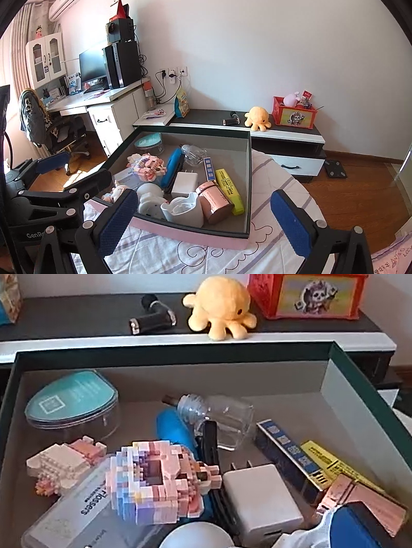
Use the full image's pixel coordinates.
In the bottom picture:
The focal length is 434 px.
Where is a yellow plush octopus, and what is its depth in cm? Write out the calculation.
Position in the image: (220, 309)
Edges: (189, 316), (249, 302)
Size in the image = √((249 − 189)² + (316 − 302)²) = 62 px
Real size ≈ 16.9 cm
Distance = focal length × real size / size in the image = 434 × 16.9 / 62 = 118.3 cm
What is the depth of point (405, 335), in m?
1.587
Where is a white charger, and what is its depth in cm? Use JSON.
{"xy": [260, 497], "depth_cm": 26.3}
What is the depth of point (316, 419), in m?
0.364
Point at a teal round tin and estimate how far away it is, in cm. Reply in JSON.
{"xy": [73, 400], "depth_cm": 32.3}
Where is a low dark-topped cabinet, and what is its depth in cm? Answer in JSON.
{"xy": [86, 319], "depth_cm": 121.5}
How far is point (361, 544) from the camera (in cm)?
9.0
